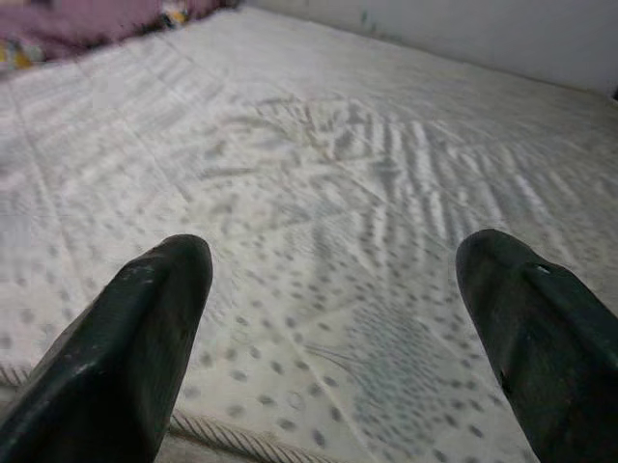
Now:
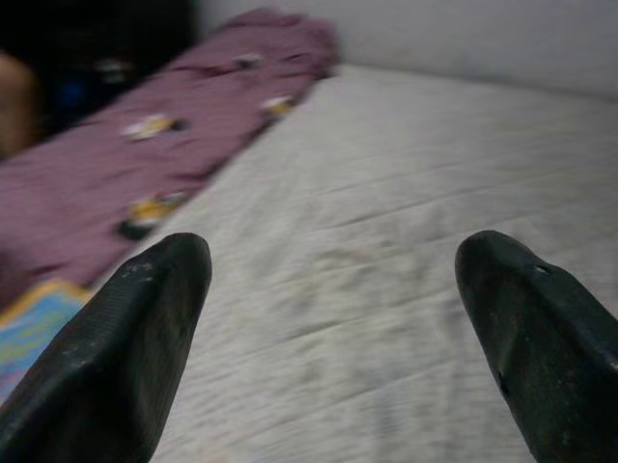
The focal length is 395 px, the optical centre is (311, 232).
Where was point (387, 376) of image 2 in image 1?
[315, 214]
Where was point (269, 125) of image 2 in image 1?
[162, 28]
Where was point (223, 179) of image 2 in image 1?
[102, 57]
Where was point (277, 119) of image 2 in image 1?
[173, 26]
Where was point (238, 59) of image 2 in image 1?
out of view
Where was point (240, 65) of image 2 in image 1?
out of view
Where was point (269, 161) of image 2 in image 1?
[162, 52]
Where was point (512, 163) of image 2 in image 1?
[415, 90]
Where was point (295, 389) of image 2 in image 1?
[201, 220]
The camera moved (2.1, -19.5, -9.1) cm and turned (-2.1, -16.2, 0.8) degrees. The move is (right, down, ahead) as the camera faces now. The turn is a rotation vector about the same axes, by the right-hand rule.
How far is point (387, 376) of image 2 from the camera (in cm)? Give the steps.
In image 1: (315, 214)
Lens distortion: small
Corrected for the turn = (315, 214) rotated by (2.1, 16.2, -0.8) degrees = (430, 197)
Disparity in y = 197 − 376 = -179 px
Pixels from centre = 197 − 232 = -35 px
Depth = (focal length × move down − pixels from centre × move ahead) ÷ disparity = (395 × (-19.5) − (-35) × (-9.1)) ÷ (-179) = (-7702.5 − 318.5) ÷ (-179) = -8021 ÷ (-179) = 44.8 cm
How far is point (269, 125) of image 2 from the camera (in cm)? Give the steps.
In image 1: (162, 28)
Lens distortion: small
Corrected for the turn = (162, 28) rotated by (2.1, 16.2, -0.8) degrees = (276, 24)
Disparity in y = 24 − 125 = -101 px
Pixels from centre = 24 − 232 = -208 px
Depth = (focal length × move down − pixels from centre × move ahead) ÷ disparity = (395 × (-19.5) − (-208) × (-9.1)) ÷ (-101) = (-7702.5 − 1892.8) ÷ (-101) = -9595.3 ÷ (-101) = 95.0 cm
